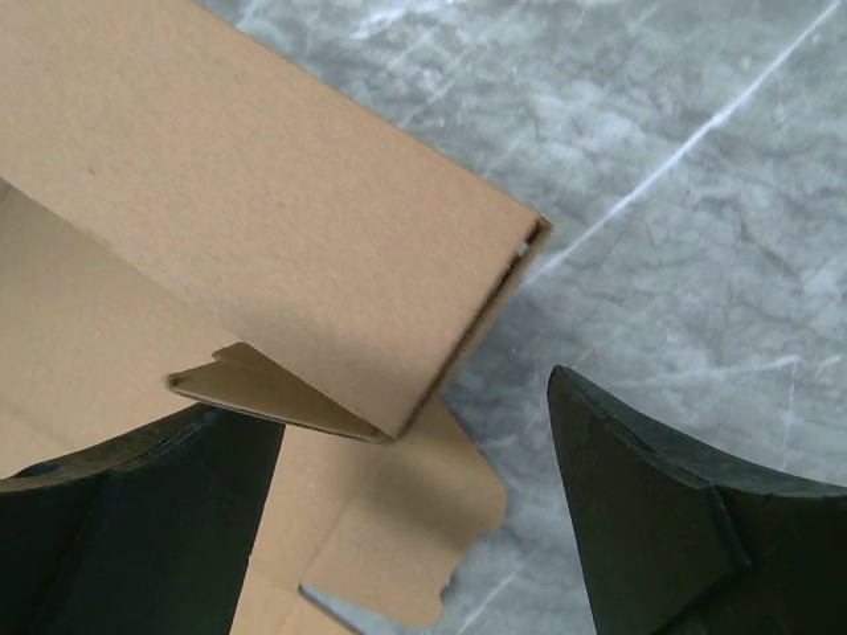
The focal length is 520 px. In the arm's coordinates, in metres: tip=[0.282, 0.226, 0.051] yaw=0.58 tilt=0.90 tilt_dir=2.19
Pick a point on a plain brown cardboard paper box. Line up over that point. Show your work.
Plain brown cardboard paper box: at (310, 230)
Spot straight below the gripper: (414, 379)
Gap right in the picture ≈ -0.015 m
Gap up in the picture ≈ 0.032 m
Picture right, in the arm's axes = (cos(yaw), sin(yaw)) = (cos(0.58), sin(0.58)) = (0.836, 0.548)
Picture up, in the arm's axes = (-sin(yaw), cos(yaw)) = (-0.548, 0.836)
Move = gap right * picture right + gap up * picture up = -0.015 * (0.836, 0.548) + 0.032 * (-0.548, 0.836) = (-0.030, 0.019) m
Target = tip + move = (0.282, 0.226) + (-0.030, 0.019) = (0.252, 0.245) m
Distance to move = sqrt((-0.030)^2 + 0.019^2) = 0.036 m
Already lined up (within 0.02 m)? 0.036 >= 0.02, so no
